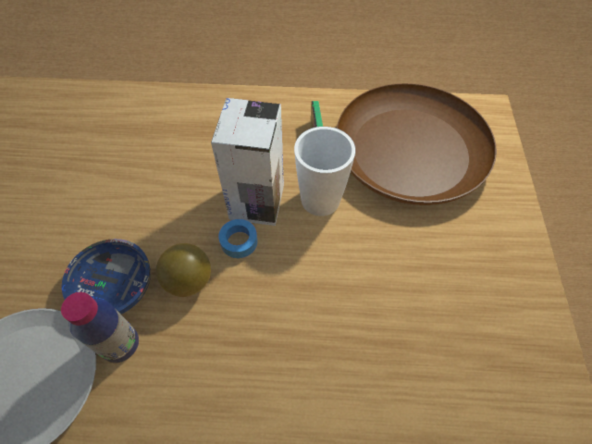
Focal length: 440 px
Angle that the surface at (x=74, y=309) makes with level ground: 0°
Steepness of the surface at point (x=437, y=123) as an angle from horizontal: 1°
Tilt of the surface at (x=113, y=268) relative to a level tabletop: 0°
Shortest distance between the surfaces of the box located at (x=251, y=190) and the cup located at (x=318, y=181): 2 centimeters
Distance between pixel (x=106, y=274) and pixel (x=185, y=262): 13 centimeters
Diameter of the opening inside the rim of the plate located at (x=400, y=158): 24 centimeters
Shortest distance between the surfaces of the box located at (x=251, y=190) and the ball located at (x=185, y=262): 7 centimeters
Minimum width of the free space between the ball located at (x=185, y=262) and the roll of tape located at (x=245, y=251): 3 centimeters
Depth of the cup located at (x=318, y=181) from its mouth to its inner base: 11 centimeters
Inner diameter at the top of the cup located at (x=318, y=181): 7 centimeters
